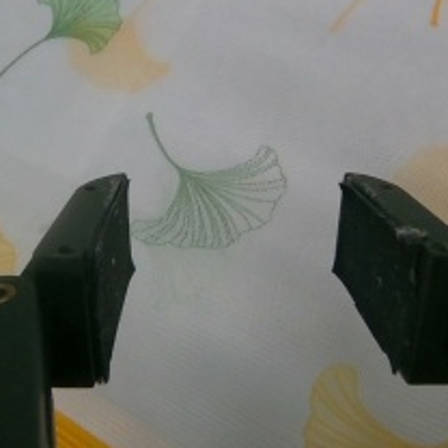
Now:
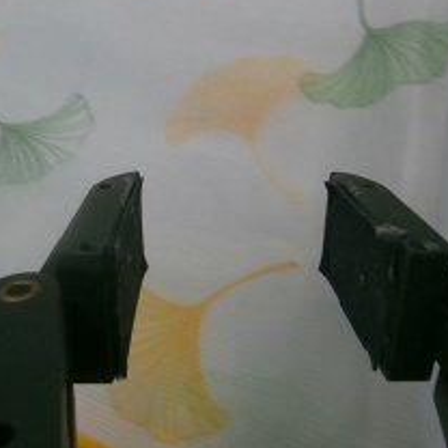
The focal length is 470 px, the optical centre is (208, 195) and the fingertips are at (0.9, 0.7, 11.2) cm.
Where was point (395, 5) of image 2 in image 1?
out of view
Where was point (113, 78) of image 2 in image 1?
[309, 134]
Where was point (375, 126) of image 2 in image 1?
out of view
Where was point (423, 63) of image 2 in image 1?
out of view
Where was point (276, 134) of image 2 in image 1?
out of view
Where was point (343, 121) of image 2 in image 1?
out of view
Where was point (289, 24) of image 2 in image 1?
out of view
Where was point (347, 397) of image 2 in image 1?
out of view
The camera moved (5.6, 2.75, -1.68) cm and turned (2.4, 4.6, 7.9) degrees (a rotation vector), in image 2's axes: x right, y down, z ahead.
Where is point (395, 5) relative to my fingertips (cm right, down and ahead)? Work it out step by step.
In image 1: out of view, so can't triangulate
Estimated depth ~ 16.6 cm
Right of the camera = (x - centre x) * depth / focal length = (395 - 208) * 16.6 / 470 = 6.6 cm
Down from the camera = (y - centre y) * depth / focal length = (5 - 195) * 16.6 / 470 = -6.7 cm
From the fingertips = (right, down, depth) - fingertips = (6.6, -6.7, 16.6) - (0.9, 0.7, 11.2) = (5.7, -7.4, 5.4) cm
Between the fingers? no
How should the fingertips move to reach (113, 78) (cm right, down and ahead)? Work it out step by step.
In image 1: (309, 134)
Lens distortion: small
Corrected for the turn = (309, 134) rotated by (-2.4, -4.6, -7.9) degrees = (262, 144)
Parallax in x = 262 - 113 = 149 px
Pixels from centre = 262 - 208 = 54 px
Depth = (focal length * move right - pixels from centre * move ahead) / parallax = (470 * 5.6 - 54 * (-1.68)) / 149 = (2632 - (-90.72)) / 149 = 2722.72 / 149 = 18.3 cm
Right of the camera = (x - centre x) * depth / focal length = (113 - 208) * 18.3 / 470 = -3.7 cm
Down from the camera = (y - centre y) * depth / focal length = (78 - 195) * 18.3 / 470 = -4.6 cm
From the fingertips = (right, down, depth) - fingertips = (-3.7, -4.6, 18.3) - (0.9, 0.7, 11.2) = (-4.6, -5.3, 7.1) cm
Between the fingers? no
